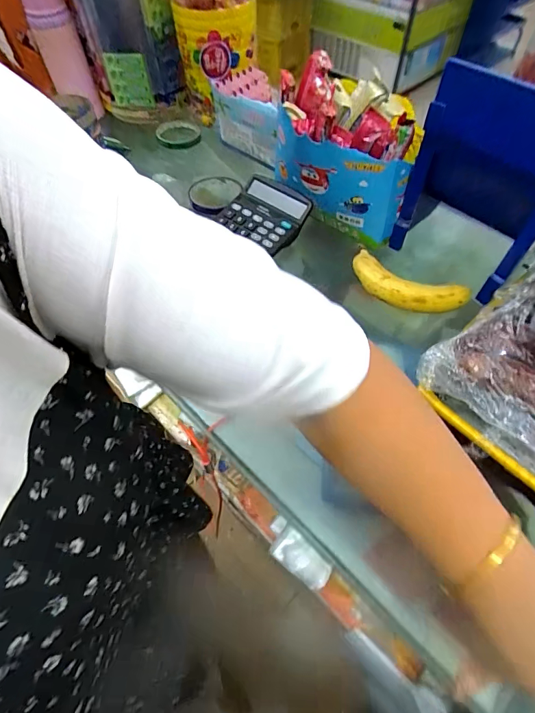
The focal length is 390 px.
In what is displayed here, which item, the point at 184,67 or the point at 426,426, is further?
the point at 184,67

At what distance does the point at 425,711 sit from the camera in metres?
0.49

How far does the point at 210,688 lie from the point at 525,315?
2.394ft

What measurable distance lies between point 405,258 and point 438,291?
33.9cm

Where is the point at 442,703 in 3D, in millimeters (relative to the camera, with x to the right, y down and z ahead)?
(215, 426, 483)

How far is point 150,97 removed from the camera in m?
0.72

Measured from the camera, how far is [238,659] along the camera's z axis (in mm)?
1098

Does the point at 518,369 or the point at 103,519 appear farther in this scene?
the point at 518,369

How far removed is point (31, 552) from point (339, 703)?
1.18 metres

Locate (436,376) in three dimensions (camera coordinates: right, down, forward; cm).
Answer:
(16.0, 1.8, 36.9)

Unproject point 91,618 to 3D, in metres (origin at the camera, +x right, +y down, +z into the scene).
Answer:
(-0.097, 0.144, 0.215)

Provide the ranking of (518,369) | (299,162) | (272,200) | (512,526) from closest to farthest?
(512,526) < (518,369) < (299,162) < (272,200)

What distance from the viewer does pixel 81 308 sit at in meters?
0.17

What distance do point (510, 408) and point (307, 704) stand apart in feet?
3.61

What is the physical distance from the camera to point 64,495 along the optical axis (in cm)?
19.1

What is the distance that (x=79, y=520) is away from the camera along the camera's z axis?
199 mm

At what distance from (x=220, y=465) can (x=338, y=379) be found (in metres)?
0.57

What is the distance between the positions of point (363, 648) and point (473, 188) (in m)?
0.65

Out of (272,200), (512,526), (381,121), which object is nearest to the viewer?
(512,526)

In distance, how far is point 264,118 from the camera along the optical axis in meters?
0.60

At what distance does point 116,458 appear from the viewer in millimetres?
233

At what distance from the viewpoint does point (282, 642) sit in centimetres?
109.8

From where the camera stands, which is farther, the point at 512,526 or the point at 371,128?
the point at 371,128
